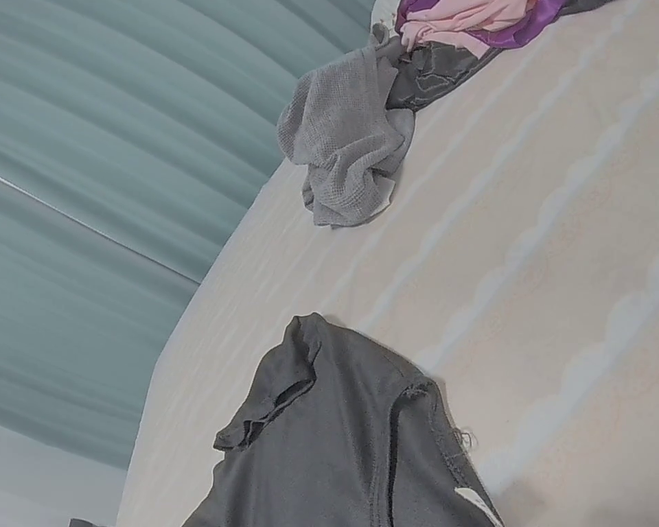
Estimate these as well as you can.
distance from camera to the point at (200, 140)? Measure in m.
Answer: 1.485 meters
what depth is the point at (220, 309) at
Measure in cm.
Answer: 76.1 centimeters
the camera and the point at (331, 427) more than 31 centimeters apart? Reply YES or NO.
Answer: NO
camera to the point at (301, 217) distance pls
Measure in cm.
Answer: 57.8 centimeters
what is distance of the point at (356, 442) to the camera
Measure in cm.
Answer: 18.8 centimeters
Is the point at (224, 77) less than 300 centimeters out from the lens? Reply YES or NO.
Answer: YES
